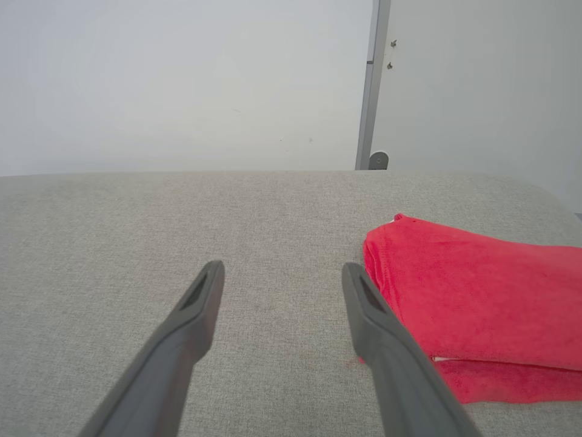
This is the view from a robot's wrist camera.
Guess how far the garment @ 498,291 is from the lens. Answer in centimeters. About 23.1 centimeters.
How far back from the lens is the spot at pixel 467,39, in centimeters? About 58.6 centimeters.
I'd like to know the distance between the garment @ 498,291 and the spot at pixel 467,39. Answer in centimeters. About 56.6 centimeters.
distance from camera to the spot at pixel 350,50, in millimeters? About 544 millimeters.
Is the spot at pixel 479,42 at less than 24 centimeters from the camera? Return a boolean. False
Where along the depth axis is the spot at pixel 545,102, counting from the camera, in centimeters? About 63.7 centimeters.
